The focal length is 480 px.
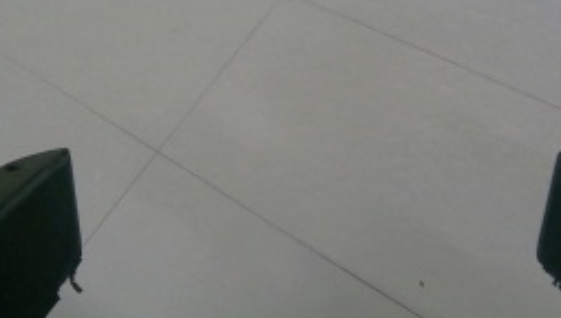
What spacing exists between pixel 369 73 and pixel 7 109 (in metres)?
0.158

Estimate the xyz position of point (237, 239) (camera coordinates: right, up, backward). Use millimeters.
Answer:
(-16, -29, -174)

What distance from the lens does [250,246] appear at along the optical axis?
17.3 centimetres

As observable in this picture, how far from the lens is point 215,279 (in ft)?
0.555

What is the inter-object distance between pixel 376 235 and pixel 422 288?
2.3cm

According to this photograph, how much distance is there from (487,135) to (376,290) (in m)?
0.071

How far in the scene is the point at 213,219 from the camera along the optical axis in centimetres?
17.8

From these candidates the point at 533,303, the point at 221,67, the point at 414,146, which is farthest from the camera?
the point at 221,67

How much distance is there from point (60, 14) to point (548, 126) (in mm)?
218

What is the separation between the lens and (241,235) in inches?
6.88

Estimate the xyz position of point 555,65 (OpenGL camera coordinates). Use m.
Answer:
(0.107, 0.037, -0.189)

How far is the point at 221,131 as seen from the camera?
0.192 metres

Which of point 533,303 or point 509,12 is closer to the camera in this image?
point 533,303

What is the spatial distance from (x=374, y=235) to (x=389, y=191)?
1.7 centimetres

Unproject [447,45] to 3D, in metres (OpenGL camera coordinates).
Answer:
(0.068, 0.047, -0.197)

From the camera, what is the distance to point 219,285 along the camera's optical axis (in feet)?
0.552

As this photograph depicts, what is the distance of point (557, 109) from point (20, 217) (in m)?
0.183

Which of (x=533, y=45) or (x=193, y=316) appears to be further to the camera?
(x=533, y=45)

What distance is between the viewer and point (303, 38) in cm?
20.6

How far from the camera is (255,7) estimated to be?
21.5 cm

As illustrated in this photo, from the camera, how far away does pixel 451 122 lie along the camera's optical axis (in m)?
0.184

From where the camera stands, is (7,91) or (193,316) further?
(7,91)

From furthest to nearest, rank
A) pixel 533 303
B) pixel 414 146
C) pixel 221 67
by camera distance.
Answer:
pixel 221 67
pixel 414 146
pixel 533 303
